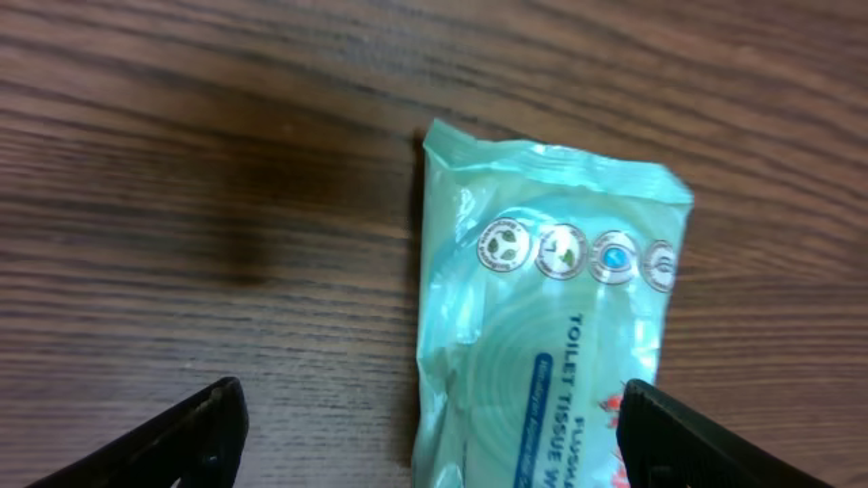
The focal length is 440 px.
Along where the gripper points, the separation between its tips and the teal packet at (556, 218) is 4 centimeters.
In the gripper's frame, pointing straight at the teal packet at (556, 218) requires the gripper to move up.
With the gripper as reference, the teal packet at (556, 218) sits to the right.
